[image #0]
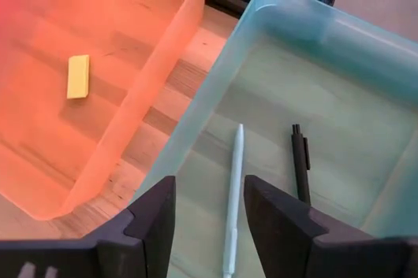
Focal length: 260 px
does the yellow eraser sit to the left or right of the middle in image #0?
Left
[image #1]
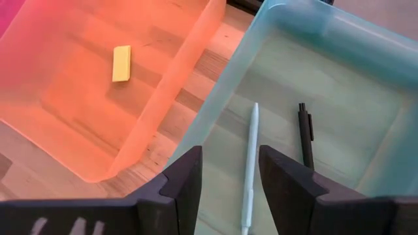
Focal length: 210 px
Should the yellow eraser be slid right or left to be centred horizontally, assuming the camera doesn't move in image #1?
Right
